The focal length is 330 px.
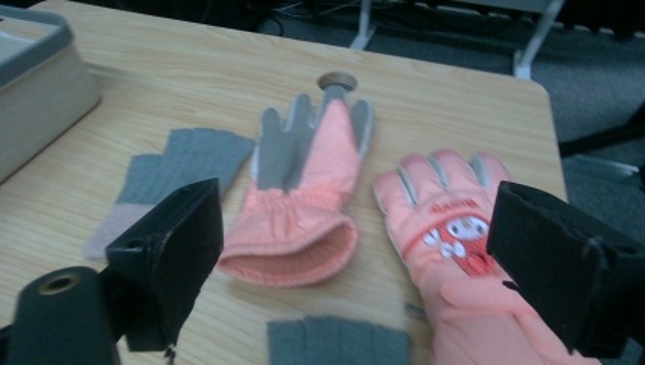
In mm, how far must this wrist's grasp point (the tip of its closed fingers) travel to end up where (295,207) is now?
132

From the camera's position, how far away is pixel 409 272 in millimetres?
236

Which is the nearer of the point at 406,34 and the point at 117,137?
the point at 117,137

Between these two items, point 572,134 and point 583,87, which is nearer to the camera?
point 572,134

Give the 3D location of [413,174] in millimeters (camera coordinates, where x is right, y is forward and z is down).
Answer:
(77, 278, -7)

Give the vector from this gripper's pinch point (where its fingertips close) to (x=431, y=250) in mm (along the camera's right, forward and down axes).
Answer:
(68, 119, 41)

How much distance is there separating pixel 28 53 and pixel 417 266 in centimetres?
37.8

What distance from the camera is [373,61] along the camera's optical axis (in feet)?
1.454

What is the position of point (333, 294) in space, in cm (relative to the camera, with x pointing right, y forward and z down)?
(0.9, 24.3, 8.2)

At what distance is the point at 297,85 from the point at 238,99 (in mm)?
74

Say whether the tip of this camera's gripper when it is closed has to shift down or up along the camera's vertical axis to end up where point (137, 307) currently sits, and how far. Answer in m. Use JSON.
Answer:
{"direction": "down", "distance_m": 0.017}

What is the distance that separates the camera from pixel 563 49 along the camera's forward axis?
1631 mm

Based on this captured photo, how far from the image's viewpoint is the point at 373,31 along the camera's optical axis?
1681mm

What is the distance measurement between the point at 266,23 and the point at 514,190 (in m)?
1.916

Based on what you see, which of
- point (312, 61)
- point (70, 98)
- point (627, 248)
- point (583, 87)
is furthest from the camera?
point (583, 87)

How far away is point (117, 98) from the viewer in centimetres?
39.5

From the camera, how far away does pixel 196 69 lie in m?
0.432

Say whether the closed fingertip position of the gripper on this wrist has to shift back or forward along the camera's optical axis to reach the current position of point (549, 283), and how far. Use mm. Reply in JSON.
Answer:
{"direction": "back", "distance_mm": 41}

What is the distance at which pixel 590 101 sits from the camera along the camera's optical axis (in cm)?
136.5

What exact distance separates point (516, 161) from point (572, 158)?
3.461ft

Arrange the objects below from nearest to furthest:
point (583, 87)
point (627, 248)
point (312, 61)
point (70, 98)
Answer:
1. point (627, 248)
2. point (70, 98)
3. point (312, 61)
4. point (583, 87)

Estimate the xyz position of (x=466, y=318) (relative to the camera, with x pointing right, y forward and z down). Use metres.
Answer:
(0.083, 0.188, 0.078)

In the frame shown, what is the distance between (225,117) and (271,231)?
0.195 m

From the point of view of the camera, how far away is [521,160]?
33.0 centimetres

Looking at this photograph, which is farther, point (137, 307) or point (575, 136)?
point (575, 136)

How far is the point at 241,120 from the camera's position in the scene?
367 mm

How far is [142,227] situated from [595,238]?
90mm
